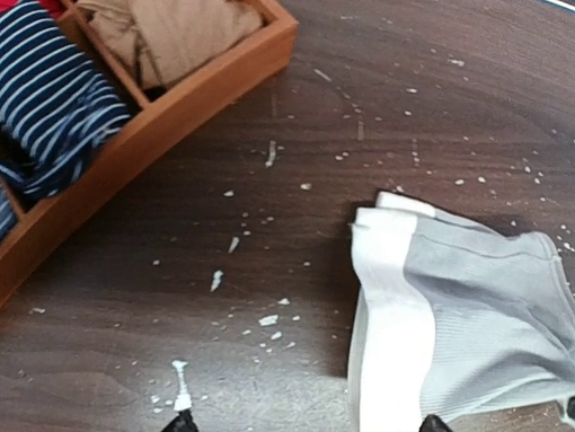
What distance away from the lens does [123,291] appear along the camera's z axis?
0.204 metres

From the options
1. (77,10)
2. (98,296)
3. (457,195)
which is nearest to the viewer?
(77,10)

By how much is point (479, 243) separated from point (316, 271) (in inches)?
4.16

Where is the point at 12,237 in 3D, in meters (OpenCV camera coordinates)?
(-0.136, 0.008, 0.154)

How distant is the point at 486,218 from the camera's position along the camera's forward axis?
9.21 inches

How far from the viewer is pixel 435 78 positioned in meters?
0.242

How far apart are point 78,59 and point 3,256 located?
0.106 meters

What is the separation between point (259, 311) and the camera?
211 millimetres

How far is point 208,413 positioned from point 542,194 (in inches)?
11.01

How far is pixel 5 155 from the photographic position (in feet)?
0.560

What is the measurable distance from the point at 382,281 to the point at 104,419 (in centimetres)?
18.8

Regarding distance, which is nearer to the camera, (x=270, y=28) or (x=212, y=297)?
(x=270, y=28)

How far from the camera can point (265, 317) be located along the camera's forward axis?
211 mm

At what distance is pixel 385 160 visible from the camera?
9.06 inches

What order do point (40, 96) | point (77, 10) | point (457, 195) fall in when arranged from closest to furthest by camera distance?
point (40, 96) < point (77, 10) < point (457, 195)

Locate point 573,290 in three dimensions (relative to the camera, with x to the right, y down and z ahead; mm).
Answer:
(227, 55, 237)

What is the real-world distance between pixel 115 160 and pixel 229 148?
6.9 cm

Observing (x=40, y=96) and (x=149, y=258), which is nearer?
(x=40, y=96)

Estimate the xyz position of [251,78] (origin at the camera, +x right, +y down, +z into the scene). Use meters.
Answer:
(-0.021, -0.080, 0.211)

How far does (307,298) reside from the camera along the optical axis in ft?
0.706

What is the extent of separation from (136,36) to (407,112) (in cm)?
17.0

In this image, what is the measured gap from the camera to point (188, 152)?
217 millimetres
